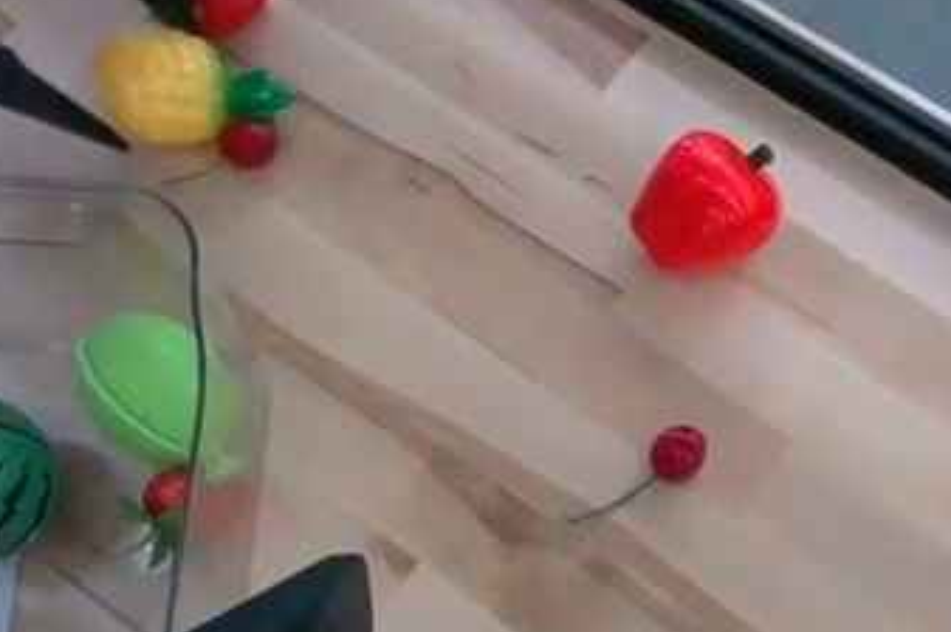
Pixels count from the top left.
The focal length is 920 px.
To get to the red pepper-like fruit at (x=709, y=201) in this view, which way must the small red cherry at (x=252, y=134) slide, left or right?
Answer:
right
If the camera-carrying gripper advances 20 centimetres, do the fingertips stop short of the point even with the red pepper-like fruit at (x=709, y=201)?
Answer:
yep
